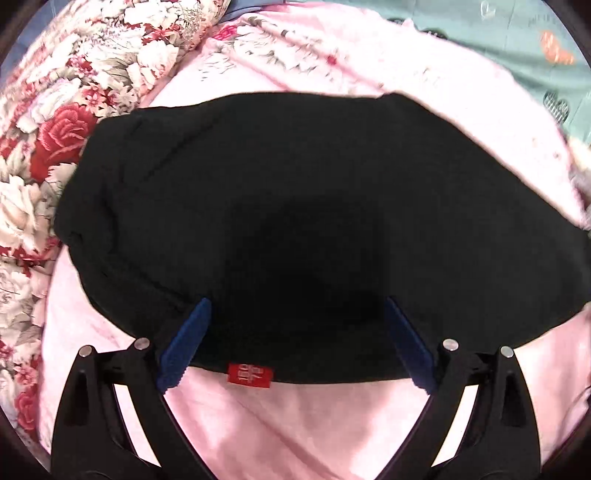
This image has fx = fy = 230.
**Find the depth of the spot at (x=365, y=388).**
The spot at (x=365, y=388) sits about 11 cm away.

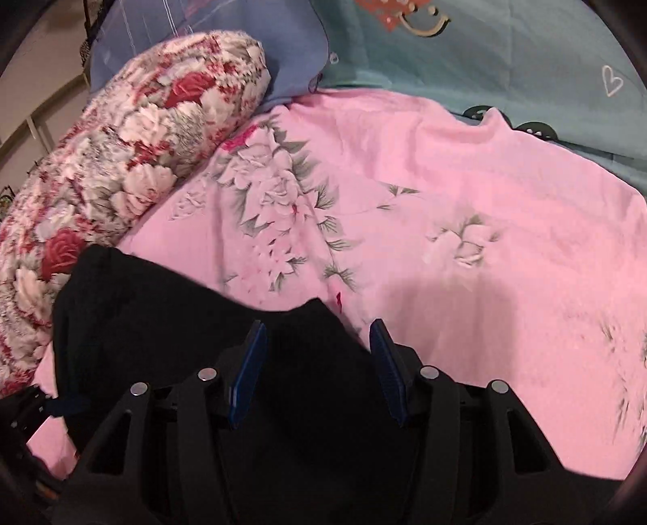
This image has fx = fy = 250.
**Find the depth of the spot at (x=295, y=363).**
The spot at (x=295, y=363) sits about 13 cm away.

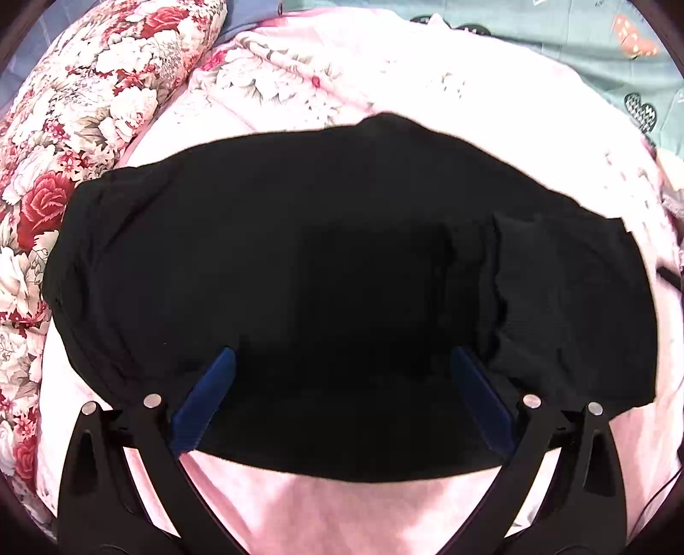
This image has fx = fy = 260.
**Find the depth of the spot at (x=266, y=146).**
The spot at (x=266, y=146) sits about 17 cm away.

